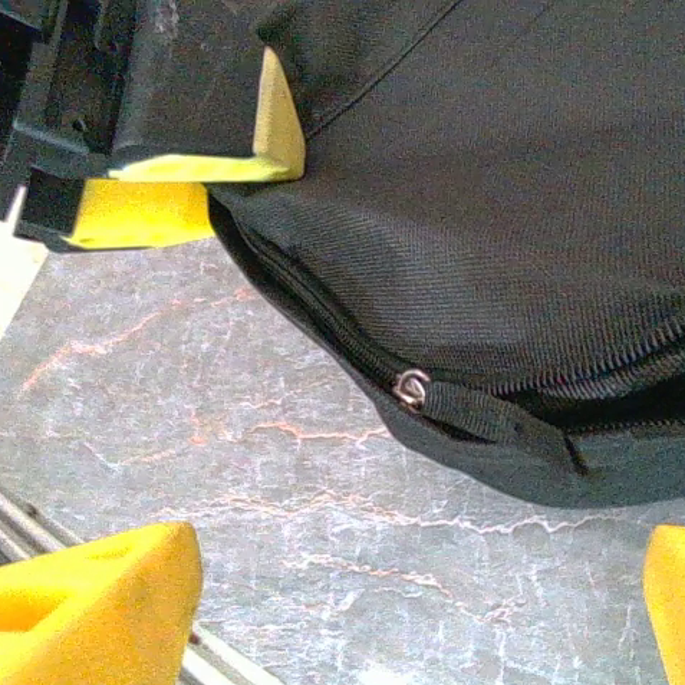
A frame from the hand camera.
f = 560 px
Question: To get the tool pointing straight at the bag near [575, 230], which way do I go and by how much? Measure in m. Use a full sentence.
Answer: To face the bag head-on, the hand should translate 0.039 meters right and 0.035 meters up.

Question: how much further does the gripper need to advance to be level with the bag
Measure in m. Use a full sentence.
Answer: The approach-axis offset between the TCP and the bag is 0.074 meters.

